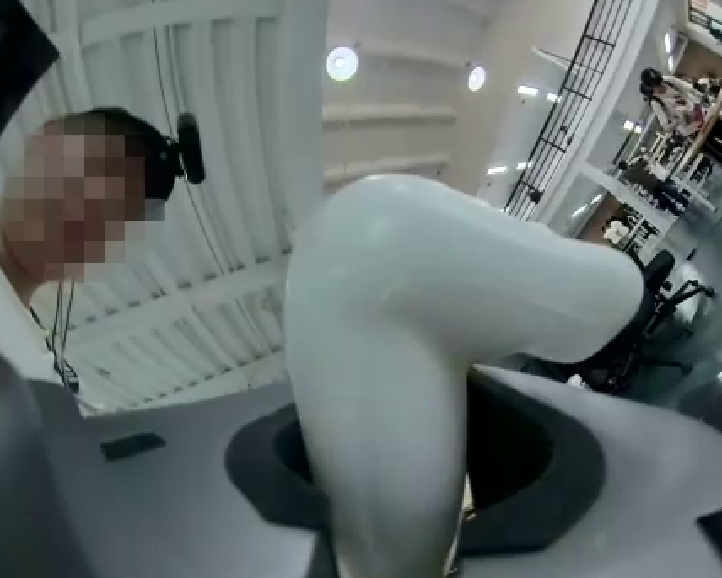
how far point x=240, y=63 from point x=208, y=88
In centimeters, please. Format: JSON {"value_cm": 23.7}
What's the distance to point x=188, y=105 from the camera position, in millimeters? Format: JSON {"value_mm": 1160}
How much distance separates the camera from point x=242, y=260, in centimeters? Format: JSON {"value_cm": 228.4}
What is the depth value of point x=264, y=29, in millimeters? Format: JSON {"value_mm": 971}
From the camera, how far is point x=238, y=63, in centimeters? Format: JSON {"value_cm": 108.5}
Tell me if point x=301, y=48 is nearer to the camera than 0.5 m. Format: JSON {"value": false}
